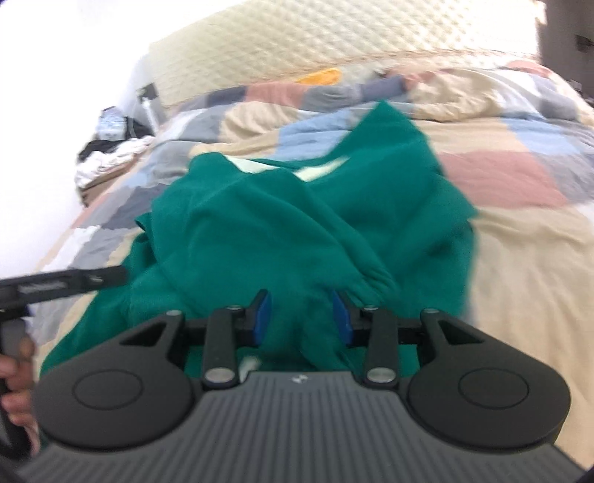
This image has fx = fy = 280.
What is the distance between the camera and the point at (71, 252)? It's roughly 54.0 centimetres from the lens.
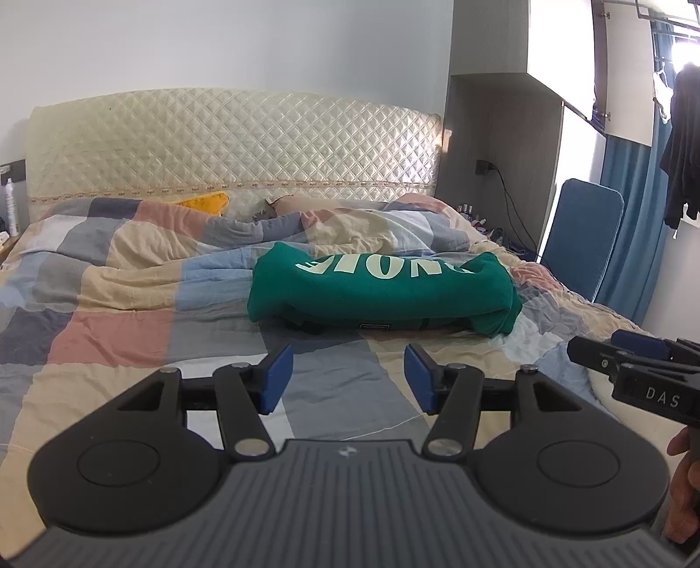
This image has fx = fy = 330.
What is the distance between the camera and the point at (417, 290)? It's roughly 58.8 centimetres from the lens.
